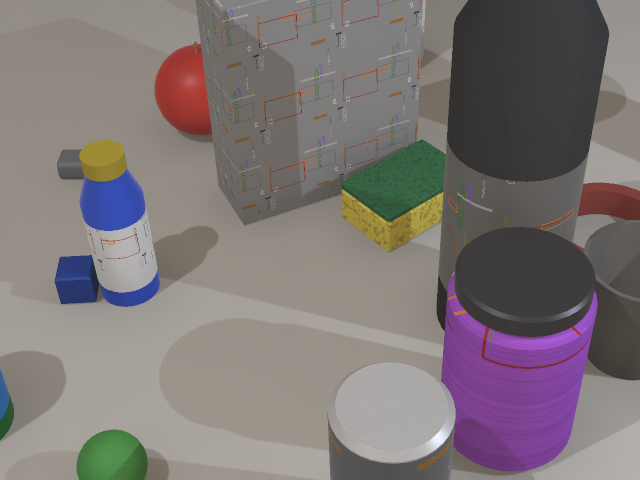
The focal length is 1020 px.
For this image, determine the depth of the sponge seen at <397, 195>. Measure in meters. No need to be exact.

Estimated at 0.79m.

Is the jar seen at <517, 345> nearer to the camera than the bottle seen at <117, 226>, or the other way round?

Pretty sure it's the jar.

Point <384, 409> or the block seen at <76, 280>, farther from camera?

That would be the block seen at <76, 280>.

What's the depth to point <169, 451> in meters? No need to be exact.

Maybe 0.66m.

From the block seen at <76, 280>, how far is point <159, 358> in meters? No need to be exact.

Around 0.09m.

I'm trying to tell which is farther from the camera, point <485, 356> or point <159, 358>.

Point <159, 358> sits farther back.

